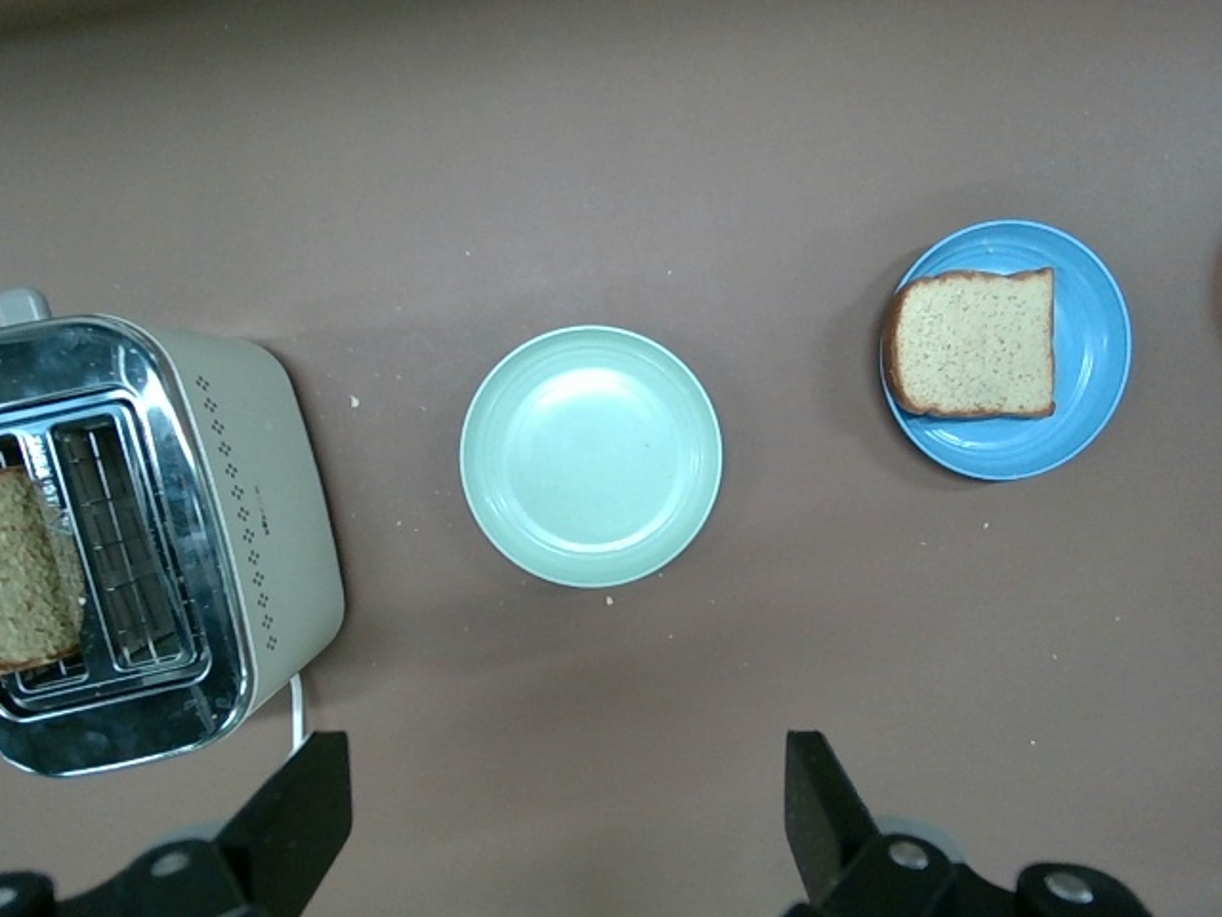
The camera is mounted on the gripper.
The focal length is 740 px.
### In a left-right flipped copy of this picture, which side would the toaster near (159, 438) be on relative to the slice near (965, 333), right or left?
Right

### If the toaster near (159, 438) is tapped gently on its right side as the camera sees it, so it shifts a bit, are the slice near (965, 333) and the toaster near (159, 438) further apart or closer together afterwards?
Further apart

